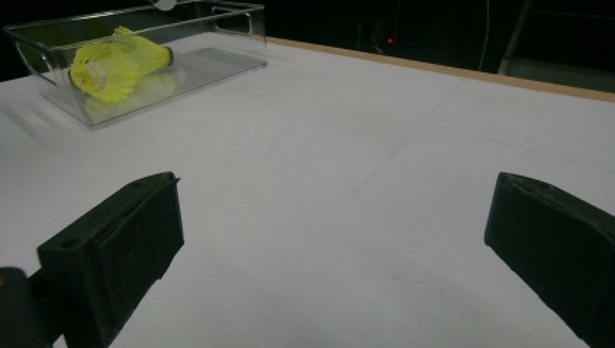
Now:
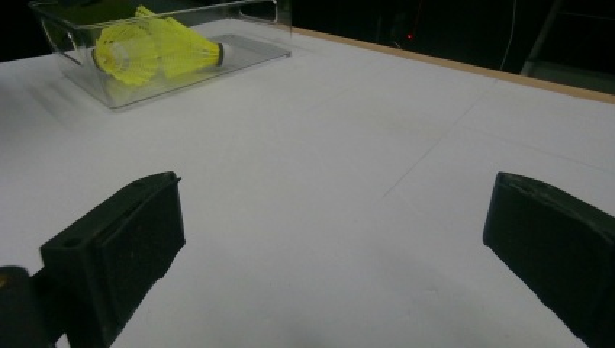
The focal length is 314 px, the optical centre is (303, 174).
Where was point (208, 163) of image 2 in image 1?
[185, 173]
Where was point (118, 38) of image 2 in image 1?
[94, 57]
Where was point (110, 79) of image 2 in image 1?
[88, 97]
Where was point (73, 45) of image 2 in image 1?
[48, 67]
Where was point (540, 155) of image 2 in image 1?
[504, 148]
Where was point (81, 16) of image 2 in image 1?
[58, 37]
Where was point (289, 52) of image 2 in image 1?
[265, 63]
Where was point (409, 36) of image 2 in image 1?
[390, 41]
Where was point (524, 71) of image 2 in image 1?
[501, 70]
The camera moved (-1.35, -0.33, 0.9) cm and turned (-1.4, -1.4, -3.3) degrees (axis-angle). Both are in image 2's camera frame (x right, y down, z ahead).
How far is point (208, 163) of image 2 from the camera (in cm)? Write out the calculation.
Match in image 1: (185, 173)
Lens distortion: small
Without the rotation = (185, 173) rotated by (1.4, 1.4, 3.3) degrees = (194, 159)
Shift in x = 194 - 208 = -14 px
Pixels from centre = 194 - 303 = -109 px
Depth = (focal length · move right - pixels from centre · move ahead) / shift = (314 · (-1.35) - (-109) · 0.9) / (-14) = (-423.9 - (-98.1)) / (-14) = -325.8 / (-14) = 23.3 cm
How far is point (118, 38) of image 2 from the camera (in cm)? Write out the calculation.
Match in image 1: (94, 57)
Lens distortion: small
Without the rotation = (94, 57) rotated by (1.4, 1.4, 3.3) degrees = (110, 38)
Shift in x = 110 - 118 = -8 px, too small to triangulate
Estimated depth ≈ 27.2 cm
